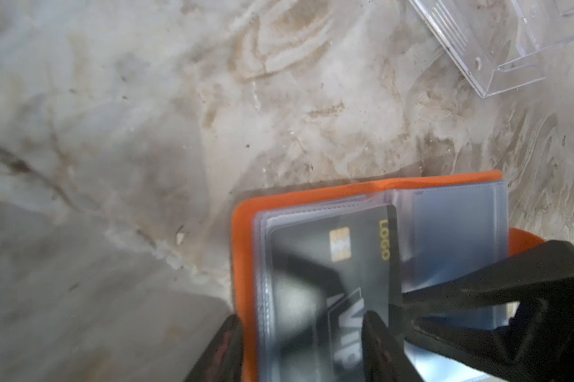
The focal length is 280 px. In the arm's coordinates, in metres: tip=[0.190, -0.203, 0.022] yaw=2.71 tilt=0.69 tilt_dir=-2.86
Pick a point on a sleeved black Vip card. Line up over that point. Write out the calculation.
Sleeved black Vip card: at (336, 278)
Spot straight below the gripper: (293, 328)
Gap right in the picture ~ 0.017 m
Gap up in the picture ~ 0.014 m
Picture right, in the arm's axes = (cos(yaw), sin(yaw)) = (cos(2.71), sin(2.71)) = (-0.908, 0.418)
Picture up, in the arm's axes = (-sin(yaw), cos(yaw)) = (-0.418, -0.908)
Move = gap right * picture right + gap up * picture up = 0.017 * (-0.908, 0.418) + 0.014 * (-0.418, -0.908) = (-0.021, -0.006) m
New position = tip + move = (0.190, -0.203) + (-0.021, -0.006) = (0.169, -0.209) m
Length of the move = sqrt((-0.021)**2 + (-0.006)**2) = 0.022 m
Lined up before moving (within 0.02 m)? 0.022 >= 0.02, so no
